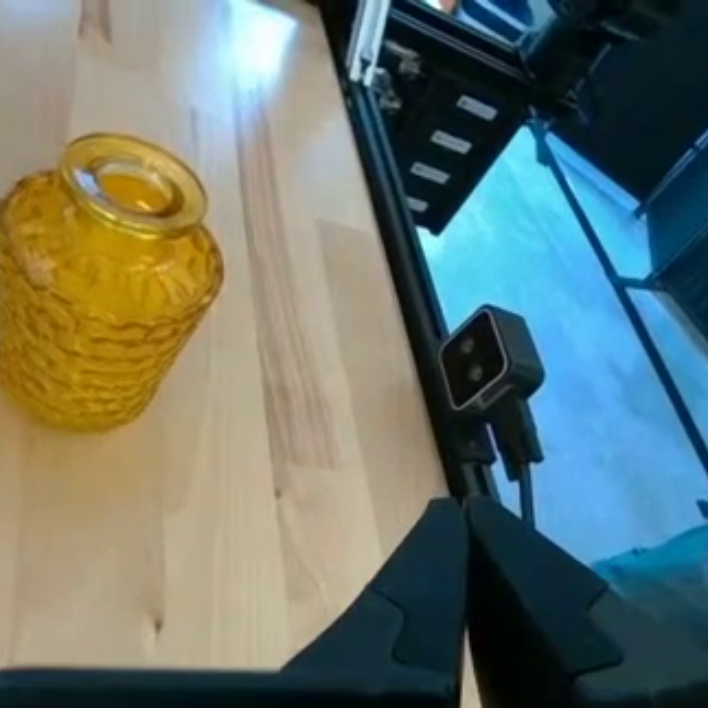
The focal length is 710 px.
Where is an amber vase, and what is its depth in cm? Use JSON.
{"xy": [110, 270], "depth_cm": 22.4}
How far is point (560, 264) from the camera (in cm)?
240.3
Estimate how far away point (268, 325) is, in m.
0.360
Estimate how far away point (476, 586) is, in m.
0.086
